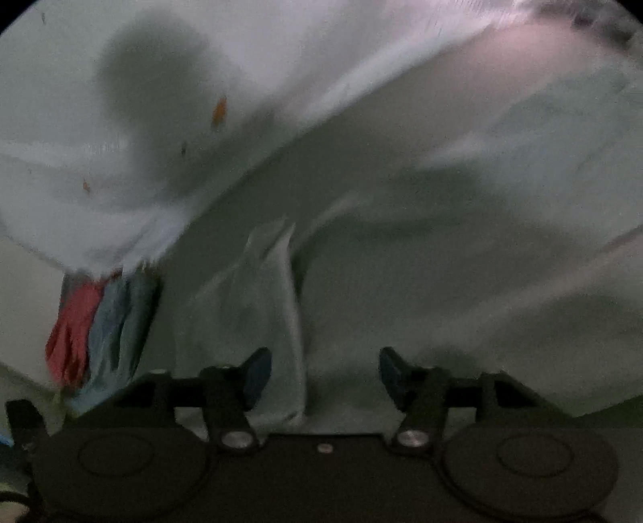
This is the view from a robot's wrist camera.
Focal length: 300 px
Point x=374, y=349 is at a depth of 21.1 centimeters.
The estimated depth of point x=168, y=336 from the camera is 46.5 centimeters.
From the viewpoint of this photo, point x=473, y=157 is 24.2 centimeters away.
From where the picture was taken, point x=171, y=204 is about 68.4 centimeters away.
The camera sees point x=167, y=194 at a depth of 65.4 centimeters.
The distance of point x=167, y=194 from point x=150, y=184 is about 5.4 centimeters.
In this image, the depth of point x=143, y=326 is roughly 55.1 centimeters.
